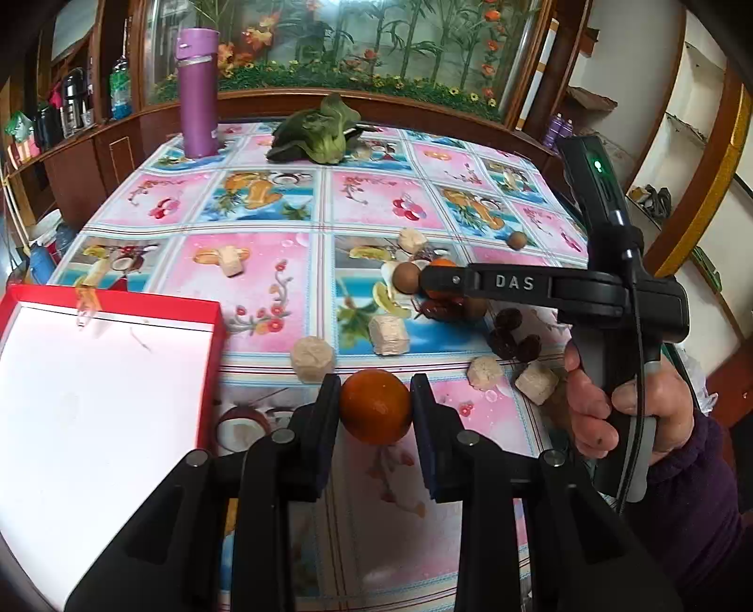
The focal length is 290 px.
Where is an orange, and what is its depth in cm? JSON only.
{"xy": [375, 402], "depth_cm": 10.4}
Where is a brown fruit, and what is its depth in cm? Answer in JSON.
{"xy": [406, 273], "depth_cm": 22.1}
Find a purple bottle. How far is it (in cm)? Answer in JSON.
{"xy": [205, 122], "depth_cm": 31.4}
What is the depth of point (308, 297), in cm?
21.2
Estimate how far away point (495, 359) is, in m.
0.205
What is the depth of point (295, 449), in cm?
7.4
